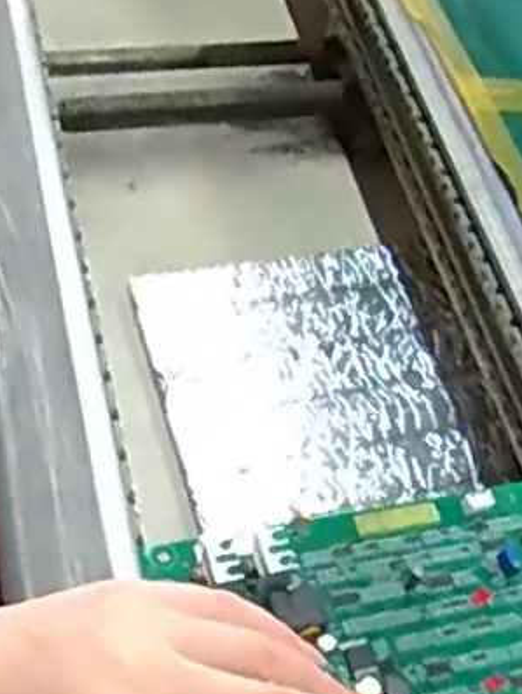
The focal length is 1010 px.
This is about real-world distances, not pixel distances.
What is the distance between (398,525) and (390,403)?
156mm

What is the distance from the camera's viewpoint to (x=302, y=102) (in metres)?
0.647

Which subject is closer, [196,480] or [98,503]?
[98,503]

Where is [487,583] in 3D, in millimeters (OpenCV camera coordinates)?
(87, 91, 382)

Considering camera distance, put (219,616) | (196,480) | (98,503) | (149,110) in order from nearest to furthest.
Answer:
(219,616) < (98,503) < (196,480) < (149,110)

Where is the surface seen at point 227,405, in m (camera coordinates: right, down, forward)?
(-0.018, 0.031, 0.536)

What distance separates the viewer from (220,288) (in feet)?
1.882

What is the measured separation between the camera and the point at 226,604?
29.5 cm

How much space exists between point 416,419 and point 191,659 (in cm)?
28.9

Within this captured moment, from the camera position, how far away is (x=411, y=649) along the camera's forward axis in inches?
14.28

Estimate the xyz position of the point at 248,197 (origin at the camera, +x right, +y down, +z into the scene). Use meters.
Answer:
(-0.008, -0.092, 0.643)

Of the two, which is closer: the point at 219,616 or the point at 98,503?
the point at 219,616

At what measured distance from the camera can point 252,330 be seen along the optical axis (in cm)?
56.2

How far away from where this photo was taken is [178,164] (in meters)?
0.646

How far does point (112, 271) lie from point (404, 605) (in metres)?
0.274

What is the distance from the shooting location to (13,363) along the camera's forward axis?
1.322 ft

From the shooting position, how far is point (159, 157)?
0.645 meters

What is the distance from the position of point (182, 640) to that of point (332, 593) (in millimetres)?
110

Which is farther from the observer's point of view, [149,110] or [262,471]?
[149,110]

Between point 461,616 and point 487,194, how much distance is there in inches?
8.56

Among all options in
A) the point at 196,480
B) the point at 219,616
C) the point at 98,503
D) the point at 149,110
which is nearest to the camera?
the point at 219,616

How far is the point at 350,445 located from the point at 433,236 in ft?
0.383

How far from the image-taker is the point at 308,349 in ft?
1.831
